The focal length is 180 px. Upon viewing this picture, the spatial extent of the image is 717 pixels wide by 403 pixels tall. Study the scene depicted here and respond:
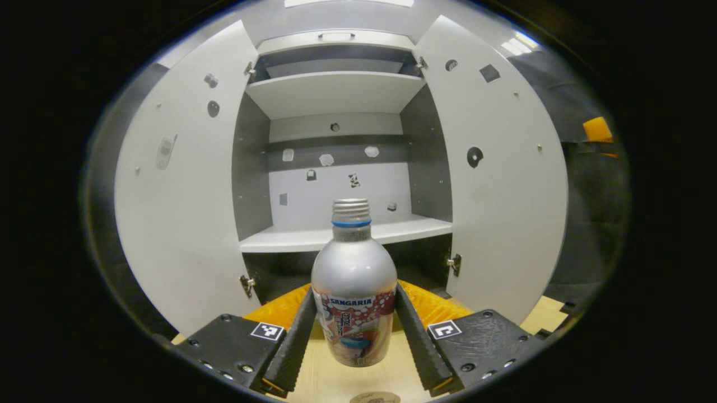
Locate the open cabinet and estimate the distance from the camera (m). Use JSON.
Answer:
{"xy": [335, 94], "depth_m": 0.428}

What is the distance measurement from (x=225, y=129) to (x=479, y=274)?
55.1 centimetres

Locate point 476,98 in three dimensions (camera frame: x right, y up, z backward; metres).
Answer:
(0.206, 0.209, -0.205)

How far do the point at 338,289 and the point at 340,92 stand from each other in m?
0.532

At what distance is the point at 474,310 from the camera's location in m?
0.228

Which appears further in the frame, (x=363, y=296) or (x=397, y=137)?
(x=397, y=137)

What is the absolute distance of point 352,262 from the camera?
0.311ft

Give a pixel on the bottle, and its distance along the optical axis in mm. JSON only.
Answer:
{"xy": [354, 286], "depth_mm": 87}

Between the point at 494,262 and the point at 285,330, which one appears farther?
the point at 494,262

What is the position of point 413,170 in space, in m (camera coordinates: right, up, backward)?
(0.177, 0.123, -0.545)

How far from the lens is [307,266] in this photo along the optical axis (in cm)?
53.1

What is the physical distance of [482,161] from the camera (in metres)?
0.239

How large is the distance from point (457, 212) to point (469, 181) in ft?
0.253

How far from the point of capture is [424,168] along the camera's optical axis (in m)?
0.473

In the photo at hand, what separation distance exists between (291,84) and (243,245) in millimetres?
444

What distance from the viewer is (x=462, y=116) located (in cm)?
25.8

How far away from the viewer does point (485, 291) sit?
21.5 centimetres

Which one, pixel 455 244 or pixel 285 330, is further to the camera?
pixel 455 244

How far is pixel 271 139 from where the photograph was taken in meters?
0.530
